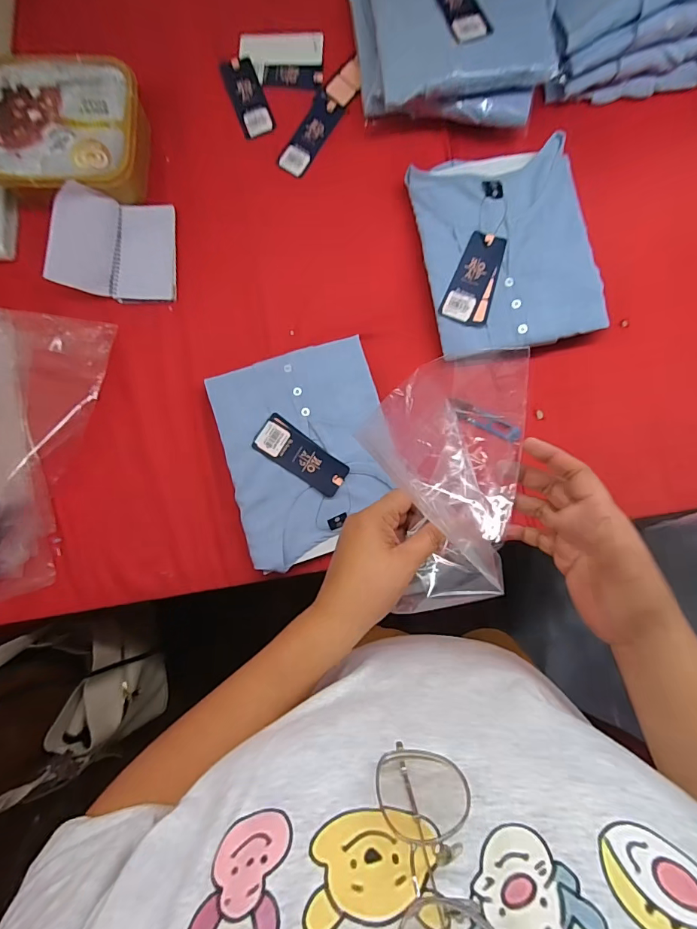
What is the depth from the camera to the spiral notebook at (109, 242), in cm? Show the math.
Edges: (47, 242), (176, 242)
True span across the view ≈ 17.2 cm
Span in pixels = 176 - 47 = 129 px
Focal length ≈ 430 px
Distance from the camera = focal length × true span / span in pixels = 430 × 17.2 / 129 = 57.3 cm
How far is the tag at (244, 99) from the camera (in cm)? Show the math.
Edges: (232, 60), (263, 136)
True span across the view ≈ 11.9 cm
Span in pixels = √((263 - 232)² + (136 - 60)²) = 82 px
Distance from the camera = focal length × true span / span in pixels = 430 × 11.9 / 82 = 62.4 cm
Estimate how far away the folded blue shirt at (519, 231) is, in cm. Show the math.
Edges: (486, 160), (531, 348)
True span across the view ≈ 25.2 cm
Span in pixels = √((531 - 486)² + (348 - 160)²) = 193 px
Distance from the camera = focal length × true span / span in pixels = 430 × 25.2 / 193 = 56.1 cm
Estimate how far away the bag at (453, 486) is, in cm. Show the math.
Edges: (443, 359), (443, 608)
True span across the view ≈ 22.7 cm
Span in pixels = 608 - 359 = 249 px
Distance from the camera = focal length × true span / span in pixels = 430 × 22.7 / 249 = 39.2 cm
